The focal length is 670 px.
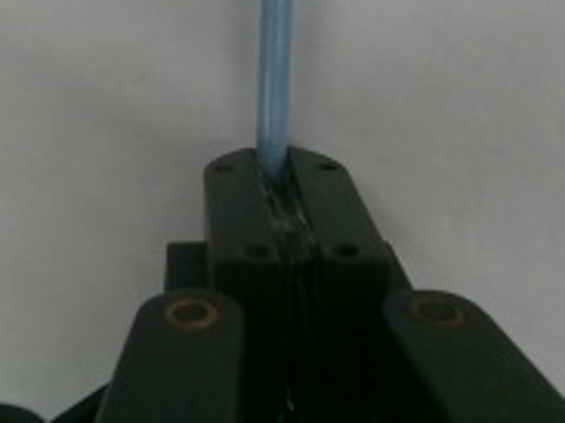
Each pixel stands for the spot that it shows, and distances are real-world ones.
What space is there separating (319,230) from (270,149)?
0.034 m

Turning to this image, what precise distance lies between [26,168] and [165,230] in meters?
0.027

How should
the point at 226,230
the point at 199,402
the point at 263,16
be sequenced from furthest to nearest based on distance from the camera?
the point at 263,16 > the point at 226,230 > the point at 199,402

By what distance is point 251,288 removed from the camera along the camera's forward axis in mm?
76

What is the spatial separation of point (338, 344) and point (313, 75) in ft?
0.155

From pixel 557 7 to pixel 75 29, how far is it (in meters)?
0.075

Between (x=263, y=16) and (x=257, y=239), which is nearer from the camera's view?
(x=257, y=239)

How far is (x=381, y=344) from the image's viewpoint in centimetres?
7.4

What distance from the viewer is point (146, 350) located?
6.4 centimetres

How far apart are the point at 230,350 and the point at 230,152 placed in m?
0.053

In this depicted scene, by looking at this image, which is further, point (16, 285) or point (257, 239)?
point (16, 285)

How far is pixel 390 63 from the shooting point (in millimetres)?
106

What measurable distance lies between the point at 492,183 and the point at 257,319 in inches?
2.09

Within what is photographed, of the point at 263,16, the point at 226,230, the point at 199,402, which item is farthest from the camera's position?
the point at 263,16

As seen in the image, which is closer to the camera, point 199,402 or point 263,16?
point 199,402

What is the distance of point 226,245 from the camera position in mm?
76

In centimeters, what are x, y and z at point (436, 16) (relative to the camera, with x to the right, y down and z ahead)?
(2.3, -3.0, 10.3)

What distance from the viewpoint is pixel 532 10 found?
0.103m

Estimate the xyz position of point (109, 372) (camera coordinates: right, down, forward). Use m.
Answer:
(-0.033, 0.031, 0.128)

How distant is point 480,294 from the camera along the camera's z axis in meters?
0.119

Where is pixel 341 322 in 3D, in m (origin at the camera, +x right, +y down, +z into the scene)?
(0.006, 0.012, 0.076)

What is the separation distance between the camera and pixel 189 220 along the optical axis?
11.6cm

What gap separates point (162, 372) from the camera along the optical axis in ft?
0.202
